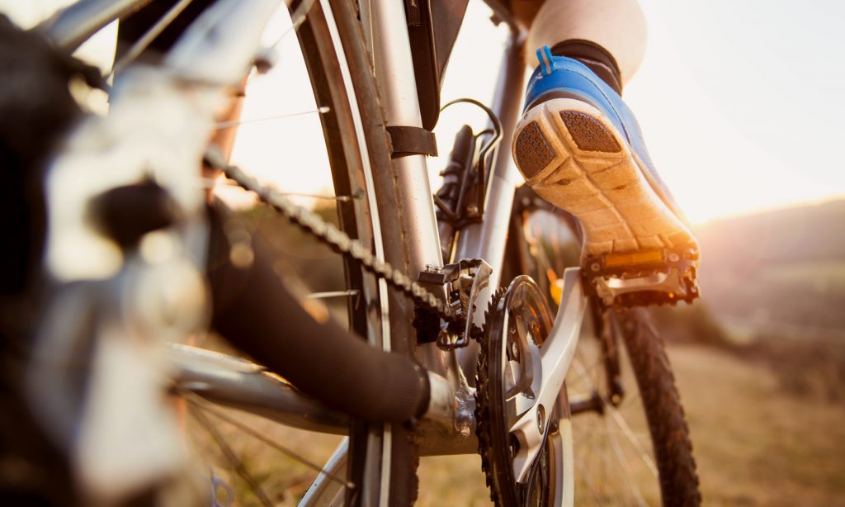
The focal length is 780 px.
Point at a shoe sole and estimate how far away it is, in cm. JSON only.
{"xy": [595, 179], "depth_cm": 68.2}
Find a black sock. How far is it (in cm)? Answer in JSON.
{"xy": [592, 59], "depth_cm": 75.6}
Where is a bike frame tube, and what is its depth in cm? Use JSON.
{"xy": [498, 189], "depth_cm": 81.0}
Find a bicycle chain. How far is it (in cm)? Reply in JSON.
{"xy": [341, 243], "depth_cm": 50.8}
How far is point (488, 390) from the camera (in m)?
0.570
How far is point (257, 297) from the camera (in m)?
0.422
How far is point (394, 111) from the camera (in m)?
0.658
